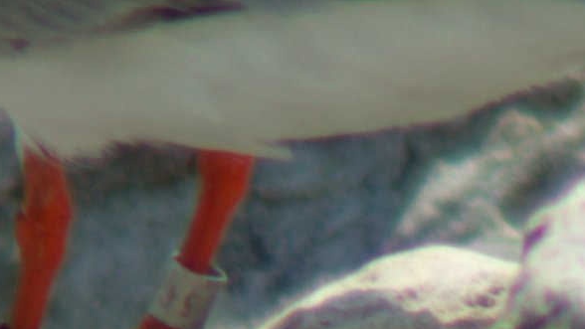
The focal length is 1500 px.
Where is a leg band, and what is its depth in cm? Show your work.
Pixel: (186, 297)
Opposite edges: (159, 320), (219, 268)
Apparent size = √((219 - 159)² + (320 - 268)²) = 79 px
Actual size ≈ 1.2 cm
Depth = focal length × actual size / apparent size = 1500 × 1.2 / 79 = 22.8 cm
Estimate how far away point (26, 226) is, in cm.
22.4
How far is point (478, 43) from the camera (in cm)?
17.8
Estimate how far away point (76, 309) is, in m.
0.286
